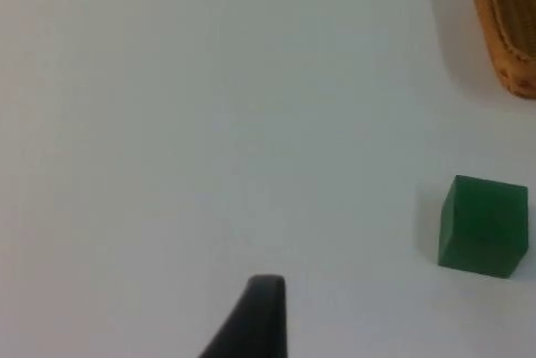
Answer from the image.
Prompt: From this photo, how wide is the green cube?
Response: 0.061m

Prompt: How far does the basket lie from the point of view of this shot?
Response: 0.515m

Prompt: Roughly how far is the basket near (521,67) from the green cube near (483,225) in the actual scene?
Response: 0.137m

